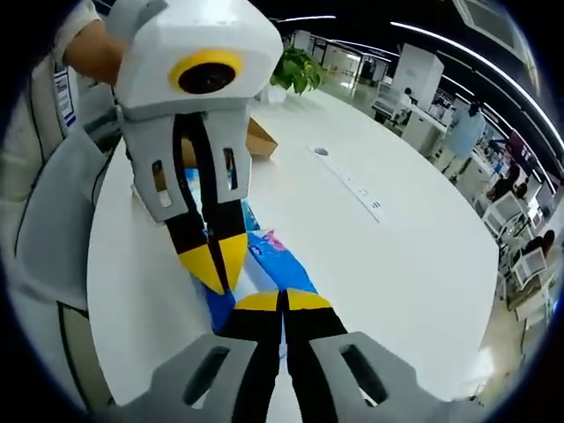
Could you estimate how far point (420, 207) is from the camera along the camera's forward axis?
1.318ft

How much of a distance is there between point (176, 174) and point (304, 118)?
26.05 inches

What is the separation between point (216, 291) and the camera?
114mm

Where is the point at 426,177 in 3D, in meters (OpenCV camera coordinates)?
(0.523, -0.112, 0.524)

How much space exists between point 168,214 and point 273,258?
0.310 ft

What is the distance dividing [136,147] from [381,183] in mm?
494

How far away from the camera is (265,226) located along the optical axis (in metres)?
0.302

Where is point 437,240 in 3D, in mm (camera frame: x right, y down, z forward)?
(378, 78, 332)

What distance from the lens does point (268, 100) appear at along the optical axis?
0.727m

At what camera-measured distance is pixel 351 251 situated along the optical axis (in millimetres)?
290

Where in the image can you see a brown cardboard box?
[257,137]

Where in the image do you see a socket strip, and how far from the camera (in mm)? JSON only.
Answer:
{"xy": [352, 186], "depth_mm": 406}

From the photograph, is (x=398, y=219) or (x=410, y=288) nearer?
(x=410, y=288)

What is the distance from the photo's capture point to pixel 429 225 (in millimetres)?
363

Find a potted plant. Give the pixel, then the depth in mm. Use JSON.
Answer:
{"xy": [300, 68], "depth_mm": 579}

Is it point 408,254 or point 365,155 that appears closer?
point 408,254

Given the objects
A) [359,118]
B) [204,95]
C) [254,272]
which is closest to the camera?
[204,95]

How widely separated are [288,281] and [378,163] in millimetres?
504

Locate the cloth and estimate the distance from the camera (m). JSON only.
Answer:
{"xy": [268, 256], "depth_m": 0.156}

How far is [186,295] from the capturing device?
0.676 feet

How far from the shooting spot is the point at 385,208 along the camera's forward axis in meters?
0.374
